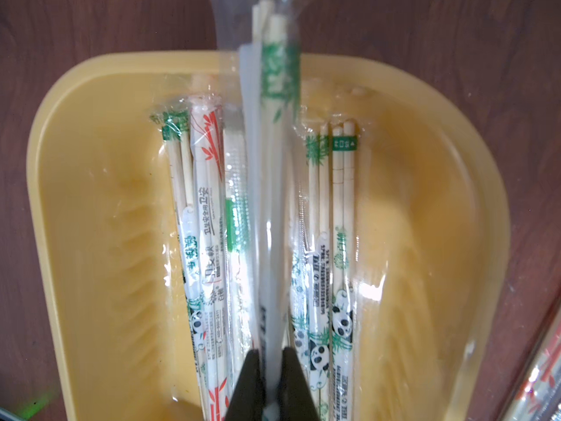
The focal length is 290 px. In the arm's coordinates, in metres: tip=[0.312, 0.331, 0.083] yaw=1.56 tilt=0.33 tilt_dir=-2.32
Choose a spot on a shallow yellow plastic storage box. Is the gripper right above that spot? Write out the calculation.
Shallow yellow plastic storage box: pixel (127, 301)
Where the gripper would land: (305, 284)
Offset right in the image ≈ -0.100 m
Offset up in the image ≈ -0.019 m
Image right, in the arm's axes = (cos(yaw), sin(yaw)) = (cos(1.56), sin(1.56)) = (0.011, 1.000)
Image up, in the arm's axes = (-sin(yaw), cos(yaw)) = (-1.000, 0.011)
Move = offset right · image right + offset up · image up = -0.100 · (0.011, 1.000) + (-0.019) · (-1.000, 0.011) = (0.018, -0.100) m
New position = tip + move = (0.312, 0.331) + (0.018, -0.100) = (0.330, 0.231) m
Length of the move = √(0.018² + (-0.100)²) = 0.102 m
Lined up (within 0.02 m)? 0.102 ≥ 0.02, so no
